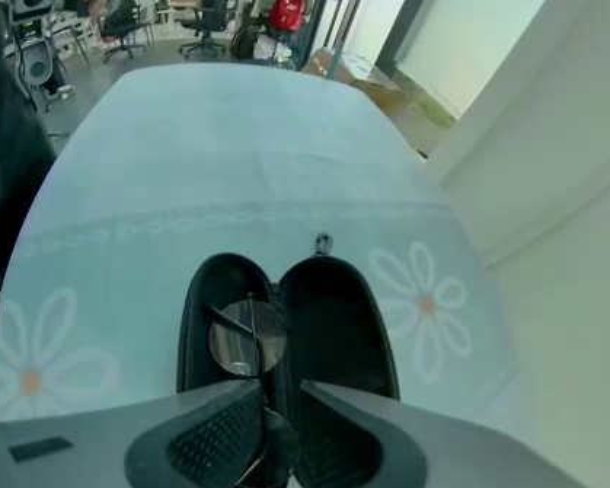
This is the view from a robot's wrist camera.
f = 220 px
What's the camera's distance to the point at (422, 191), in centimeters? approximately 32.4 cm
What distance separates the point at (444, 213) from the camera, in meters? approximately 0.313 m
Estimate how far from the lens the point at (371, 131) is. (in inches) approximately 15.4 in
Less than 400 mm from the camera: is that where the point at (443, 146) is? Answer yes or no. no
